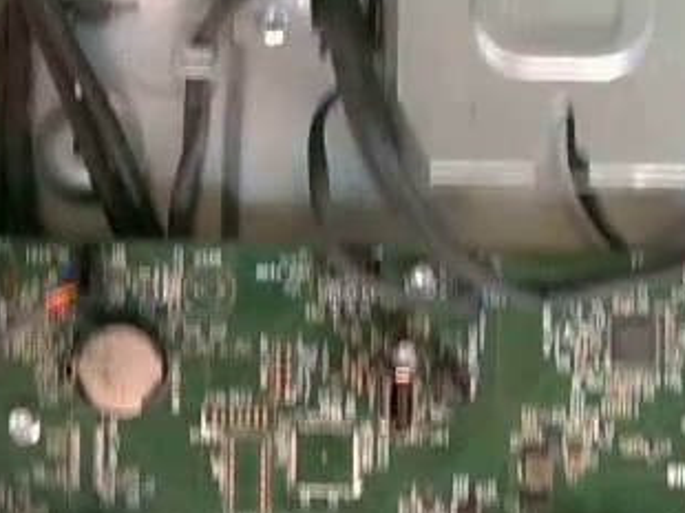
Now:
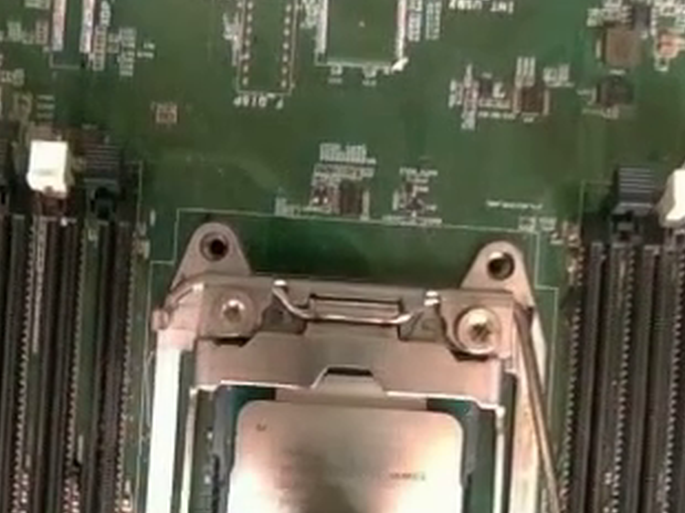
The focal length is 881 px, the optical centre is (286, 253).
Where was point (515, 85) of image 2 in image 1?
[452, 504]
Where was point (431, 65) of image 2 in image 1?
[383, 490]
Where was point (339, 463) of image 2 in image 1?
out of view
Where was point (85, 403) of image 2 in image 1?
out of view
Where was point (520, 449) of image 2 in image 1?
out of view
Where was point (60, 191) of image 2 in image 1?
out of view
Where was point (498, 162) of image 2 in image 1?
out of view
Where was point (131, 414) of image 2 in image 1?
out of view
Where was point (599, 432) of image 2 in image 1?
out of view
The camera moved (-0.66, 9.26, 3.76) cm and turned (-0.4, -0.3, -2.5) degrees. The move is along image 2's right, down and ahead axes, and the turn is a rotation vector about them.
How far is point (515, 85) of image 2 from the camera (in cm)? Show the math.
In image 1: (452, 504)
Lens distortion: small
Corrected for the turn = (452, 504) rotated by (0.4, 0.3, 2.5) degrees = (445, 505)
Shift in y = 505 - 85 = 420 px
Pixels from centre = 505 - 253 = 252 px
Depth = (focal length * move down - pixels from centre * move ahead) / shift = (881 * 9.26 - 252 * 3.76) / 420 = (8158.06 - 947.52) / 420 = 7210.54 / 420 = 17.2 cm
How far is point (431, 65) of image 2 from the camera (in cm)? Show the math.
In image 1: (383, 490)
Lens distortion: small
Corrected for the turn = (383, 490) rotated by (0.4, 0.3, 2.5) degrees = (377, 488)
Shift in y = 488 - 65 = 423 px
Pixels from centre = 488 - 253 = 235 px
Depth = (focal length * move down - pixels from centre * move ahead) / shift = (881 * 9.26 - 235 * 3.76) / 423 = (8158.06 - 883.6) / 423 = 7274.46 / 423 = 17.2 cm
